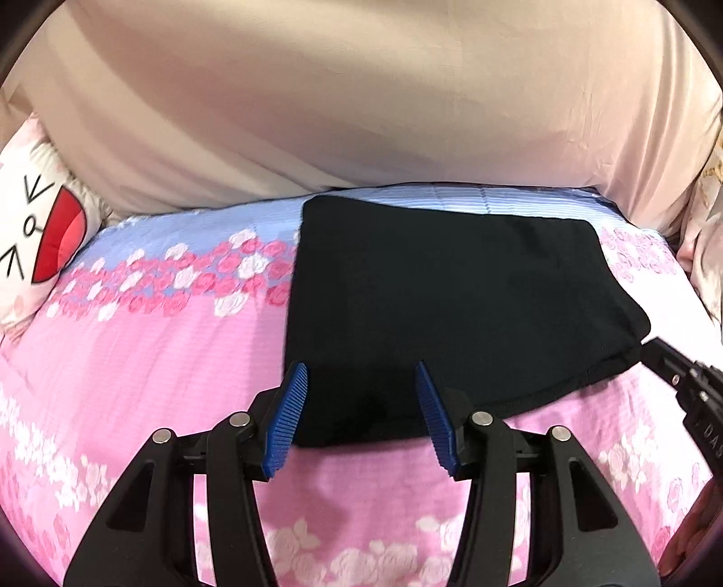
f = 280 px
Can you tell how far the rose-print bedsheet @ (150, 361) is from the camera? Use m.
0.203 m.

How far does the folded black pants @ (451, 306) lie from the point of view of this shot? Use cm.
20.3 cm.

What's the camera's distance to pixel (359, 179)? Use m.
0.354 m.

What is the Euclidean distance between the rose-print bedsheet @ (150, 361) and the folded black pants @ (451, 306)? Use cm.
27.2 cm.

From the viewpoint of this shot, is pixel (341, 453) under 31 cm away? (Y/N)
Y.

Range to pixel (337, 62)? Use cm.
18.4 cm.

